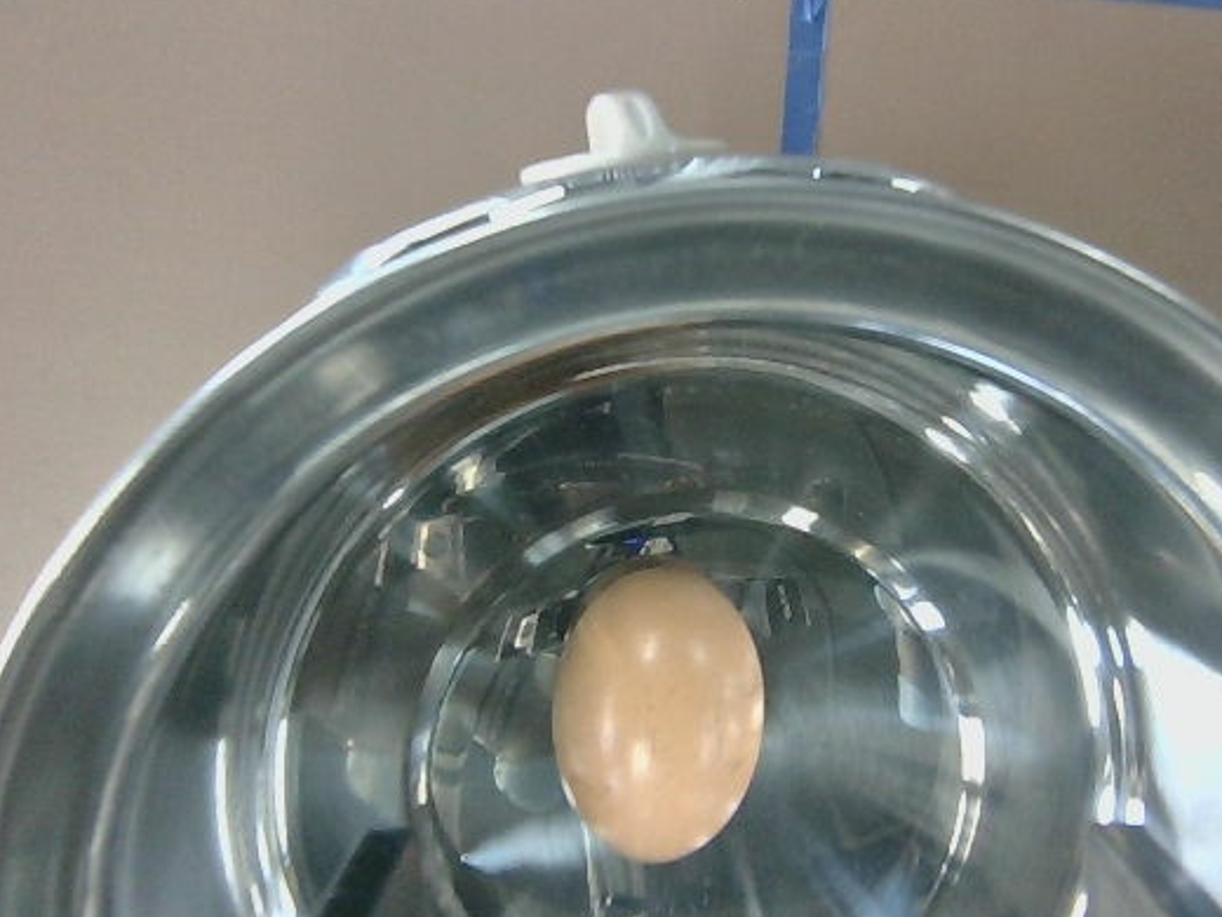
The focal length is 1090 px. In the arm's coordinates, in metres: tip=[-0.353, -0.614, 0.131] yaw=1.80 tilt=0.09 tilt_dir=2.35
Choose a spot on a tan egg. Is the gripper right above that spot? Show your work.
Tan egg: pixel (659, 704)
Where the gripper would land: (707, 742)
Gap right in the image ≈ -0.010 m
Gap up in the image ≈ 0.007 m
Image right, in the arm's axes = (cos(yaw), sin(yaw)) = (cos(1.80), sin(1.80)) = (-0.227, 0.974)
Image up, in the arm's axes = (-sin(yaw), cos(yaw)) = (-0.974, -0.227)
Move = gap right × image right + gap up × image up = -0.010 × (-0.227, 0.974) + 0.007 × (-0.974, -0.227) = (-0.005, -0.011) m
New position = tip + move = (-0.353, -0.614) + (-0.005, -0.011) = (-0.358, -0.625) m
Distance to move = √((-0.005)² + (-0.011)²) = 0.012 m
Lined up (within 0.02 m)? 0.012 < 0.02, so yes
